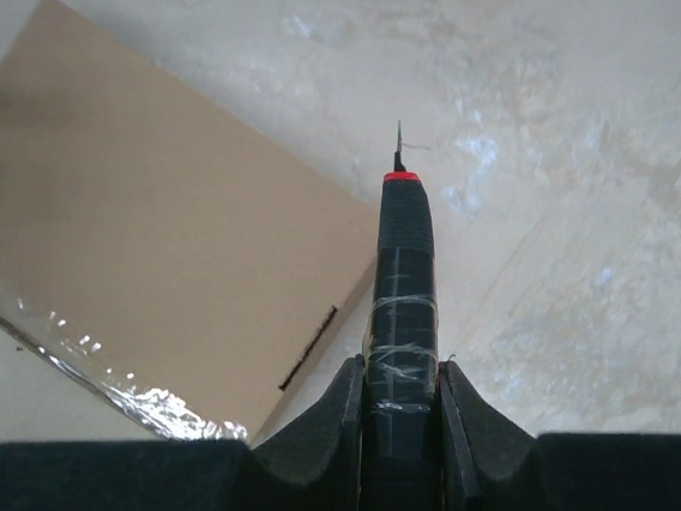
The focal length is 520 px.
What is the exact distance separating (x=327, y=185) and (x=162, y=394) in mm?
159

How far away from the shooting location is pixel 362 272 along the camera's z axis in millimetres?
310

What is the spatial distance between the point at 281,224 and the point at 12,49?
0.20 m

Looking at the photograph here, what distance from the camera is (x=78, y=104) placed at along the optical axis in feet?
1.12

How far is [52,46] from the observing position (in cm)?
34.5

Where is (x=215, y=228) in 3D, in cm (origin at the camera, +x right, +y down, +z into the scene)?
(-7.3, -1.6, 32.4)

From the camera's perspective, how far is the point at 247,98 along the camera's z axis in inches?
15.39

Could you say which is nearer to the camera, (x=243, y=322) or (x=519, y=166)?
(x=243, y=322)

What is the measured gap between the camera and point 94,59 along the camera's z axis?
34.1cm

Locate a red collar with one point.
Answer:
(402,176)

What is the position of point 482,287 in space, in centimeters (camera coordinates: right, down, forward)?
(10.1, 2.2, 35.9)

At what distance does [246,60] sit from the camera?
15.44 inches

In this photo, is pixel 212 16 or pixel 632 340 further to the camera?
pixel 212 16

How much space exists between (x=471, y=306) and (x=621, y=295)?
0.11 m

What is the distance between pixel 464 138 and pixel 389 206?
226mm

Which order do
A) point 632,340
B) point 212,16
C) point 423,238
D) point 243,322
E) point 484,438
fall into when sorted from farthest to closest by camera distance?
point 212,16 → point 632,340 → point 243,322 → point 423,238 → point 484,438

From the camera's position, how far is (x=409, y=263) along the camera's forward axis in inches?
5.68

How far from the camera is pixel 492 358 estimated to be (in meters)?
0.36
